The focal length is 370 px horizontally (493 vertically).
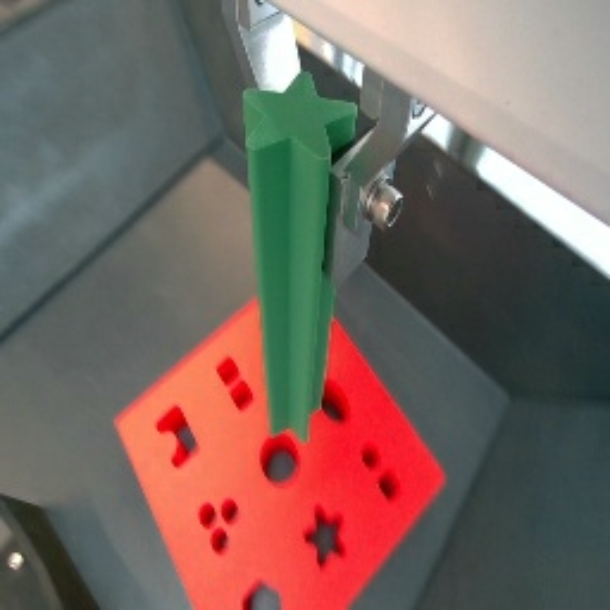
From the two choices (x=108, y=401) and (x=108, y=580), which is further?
(x=108, y=401)

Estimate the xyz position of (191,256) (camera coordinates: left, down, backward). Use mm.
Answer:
(142, -49, -498)

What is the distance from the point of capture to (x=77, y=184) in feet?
1.568

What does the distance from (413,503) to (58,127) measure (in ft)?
1.721

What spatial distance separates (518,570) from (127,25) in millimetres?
648

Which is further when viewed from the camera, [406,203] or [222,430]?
[406,203]

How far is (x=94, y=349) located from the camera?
44.6 cm

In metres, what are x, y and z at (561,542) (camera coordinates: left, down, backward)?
(-0.223, 0.151, -0.312)

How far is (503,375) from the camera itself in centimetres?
42.7

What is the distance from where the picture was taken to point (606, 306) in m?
0.324

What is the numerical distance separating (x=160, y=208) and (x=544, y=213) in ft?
1.522

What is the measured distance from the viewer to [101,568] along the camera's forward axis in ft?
1.182

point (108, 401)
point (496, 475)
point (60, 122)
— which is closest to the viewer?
point (496, 475)

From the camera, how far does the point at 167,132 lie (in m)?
0.535

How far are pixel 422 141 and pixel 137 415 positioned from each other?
358 millimetres

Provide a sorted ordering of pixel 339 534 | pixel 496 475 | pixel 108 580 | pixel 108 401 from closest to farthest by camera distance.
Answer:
pixel 339 534
pixel 108 580
pixel 496 475
pixel 108 401

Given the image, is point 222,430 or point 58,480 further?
point 58,480

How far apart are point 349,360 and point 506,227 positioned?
7.20 inches

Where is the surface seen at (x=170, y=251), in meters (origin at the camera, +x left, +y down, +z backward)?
(0.172, -0.054, -0.500)

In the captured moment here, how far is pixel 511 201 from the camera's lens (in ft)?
1.141

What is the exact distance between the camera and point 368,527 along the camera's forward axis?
0.333 metres

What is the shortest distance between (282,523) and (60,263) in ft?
1.221

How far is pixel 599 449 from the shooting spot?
339mm
